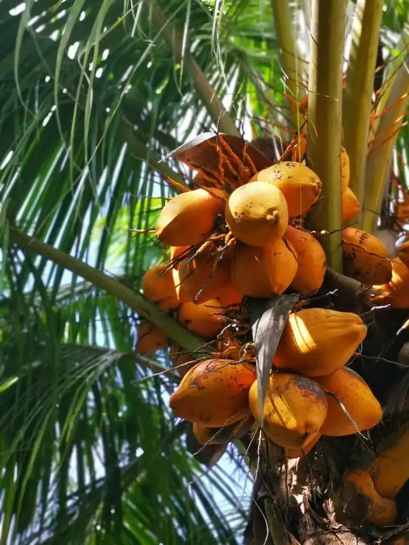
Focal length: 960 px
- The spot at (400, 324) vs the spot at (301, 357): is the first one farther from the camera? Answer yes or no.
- Yes
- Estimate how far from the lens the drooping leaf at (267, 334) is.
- 1.9 m
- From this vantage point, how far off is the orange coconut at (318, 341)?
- 1.9 m
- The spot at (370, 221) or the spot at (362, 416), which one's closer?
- The spot at (362, 416)
